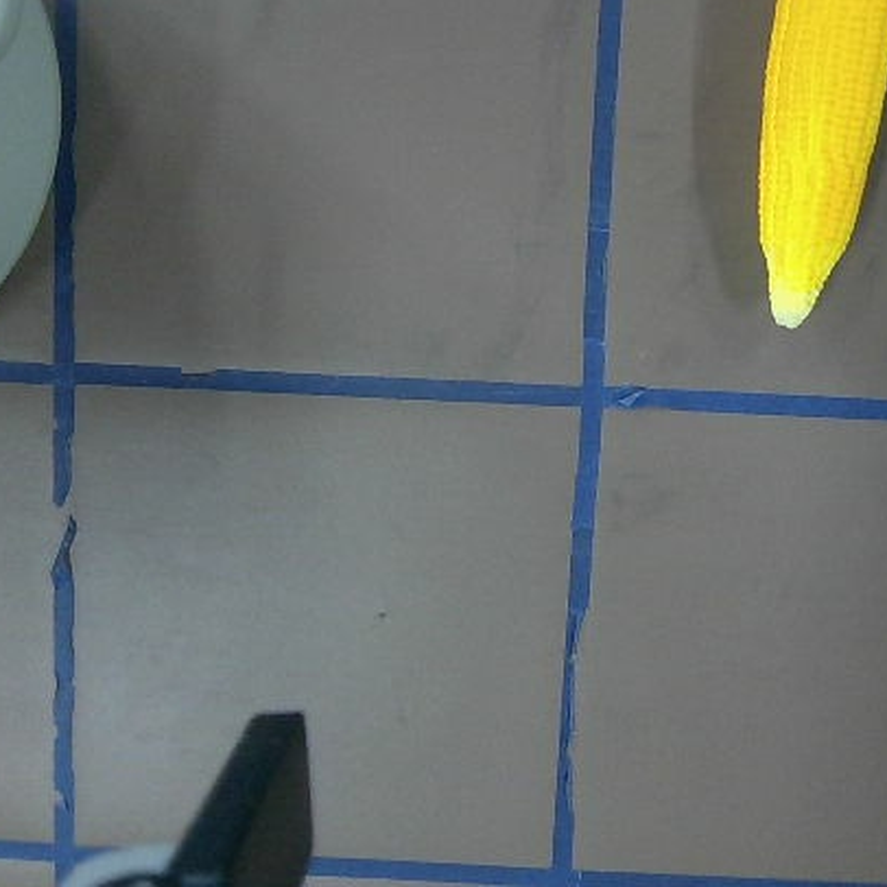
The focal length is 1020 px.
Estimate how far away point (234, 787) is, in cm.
12.3
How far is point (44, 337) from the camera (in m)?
0.462
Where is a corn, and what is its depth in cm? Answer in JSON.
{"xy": [833, 77], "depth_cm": 40.3}
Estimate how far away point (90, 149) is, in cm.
45.3
